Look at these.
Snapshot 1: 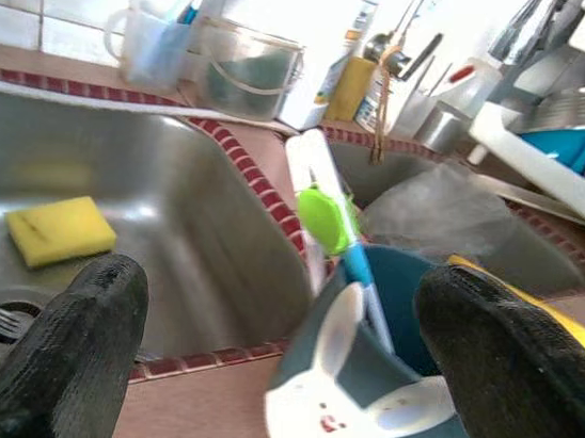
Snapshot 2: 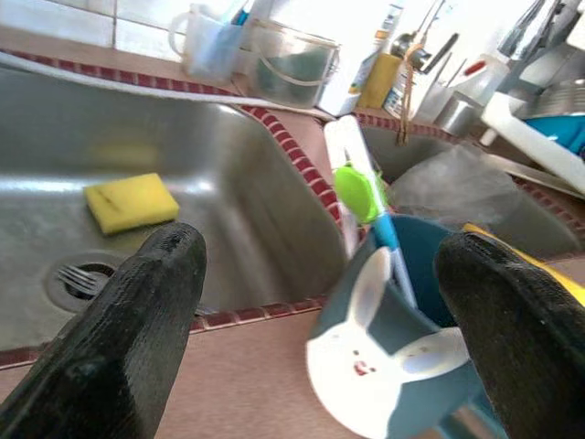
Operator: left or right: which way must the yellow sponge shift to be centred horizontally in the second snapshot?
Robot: right
